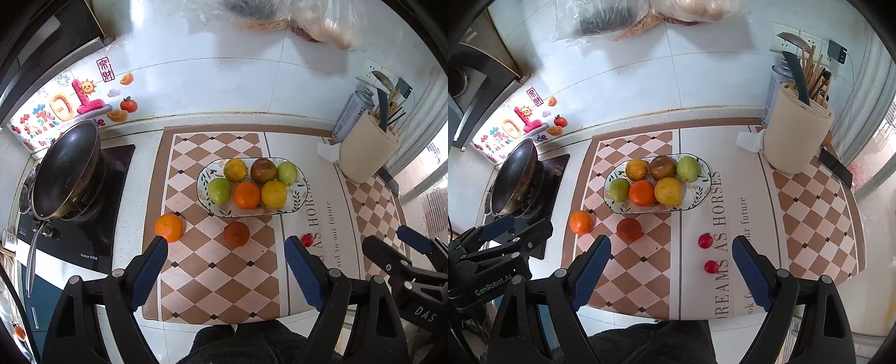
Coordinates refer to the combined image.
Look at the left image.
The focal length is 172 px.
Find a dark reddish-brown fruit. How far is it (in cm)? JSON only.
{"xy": [236, 234], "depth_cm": 33.1}
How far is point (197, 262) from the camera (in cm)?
35.2
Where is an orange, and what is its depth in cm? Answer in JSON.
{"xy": [168, 227], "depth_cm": 33.7}
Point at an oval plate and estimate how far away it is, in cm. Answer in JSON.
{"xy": [298, 207], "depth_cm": 38.3}
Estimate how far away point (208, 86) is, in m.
0.420
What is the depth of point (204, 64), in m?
0.352
